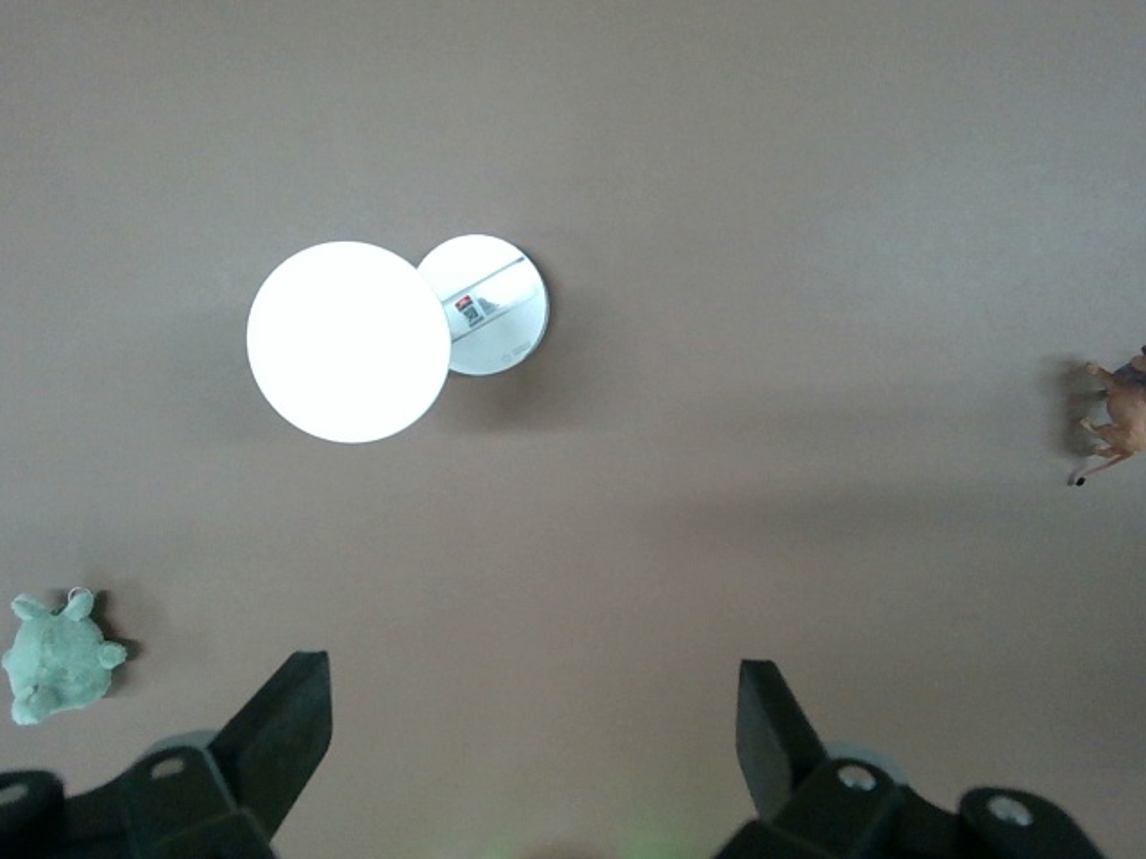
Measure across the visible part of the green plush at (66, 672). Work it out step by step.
True size ≈ 9.5 cm
Edges: (53, 610), (74, 709)
Size in pixels = √((74 - 53)² + (709 - 610)²) = 101 px
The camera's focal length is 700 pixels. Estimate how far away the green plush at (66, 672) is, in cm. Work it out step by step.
Distance = focal length · true size / size in pixels = 700 · 9.5 / 101 = 65.8 cm
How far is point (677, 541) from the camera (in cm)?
64.9
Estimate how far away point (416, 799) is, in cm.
69.6
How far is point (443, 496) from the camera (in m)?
0.648
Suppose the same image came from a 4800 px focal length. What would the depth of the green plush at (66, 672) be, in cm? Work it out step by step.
Distance = focal length · true size / size in pixels = 4800 · 9.5 / 101 = 451.5 cm
